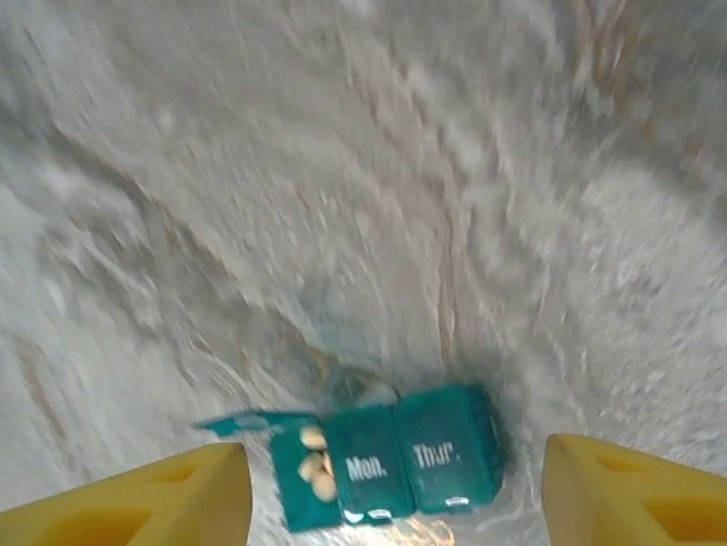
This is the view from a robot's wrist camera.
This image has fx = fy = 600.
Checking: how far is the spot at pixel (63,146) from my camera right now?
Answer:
33.6cm.
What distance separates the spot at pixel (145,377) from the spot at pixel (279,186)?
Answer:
11.7cm.
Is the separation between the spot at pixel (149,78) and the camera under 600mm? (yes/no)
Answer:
Yes.
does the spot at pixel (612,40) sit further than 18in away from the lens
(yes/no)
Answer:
No.
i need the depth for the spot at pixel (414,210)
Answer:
23.7cm.
